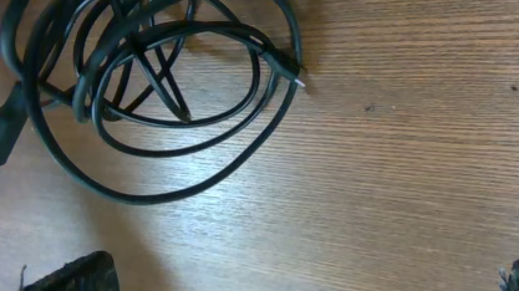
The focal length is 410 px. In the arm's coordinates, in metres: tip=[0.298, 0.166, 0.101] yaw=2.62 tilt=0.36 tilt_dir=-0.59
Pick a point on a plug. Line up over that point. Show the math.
Plug: at (8, 122)
Spot straight below the gripper: (398, 117)
Error right in the picture ≈ -0.124 m
Error up in the picture ≈ 0.014 m
Picture right, in the arm's axes = (cos(yaw), sin(yaw)) = (cos(2.62), sin(2.62)) = (-0.867, 0.498)
Picture up, in the arm's axes = (-sin(yaw), cos(yaw)) = (-0.498, -0.867)
Move = error right * picture right + error up * picture up = -0.124 * (-0.867, 0.498) + 0.014 * (-0.498, -0.867) = (0.101, -0.074) m
New position = tip + move = (0.298, 0.166) + (0.101, -0.074) = (0.399, 0.092) m
Length of the move = sqrt(0.101^2 + (-0.074)^2) = 0.125 m
Lined up to begin with (within 0.02 m)? 0.125 >= 0.02, so no
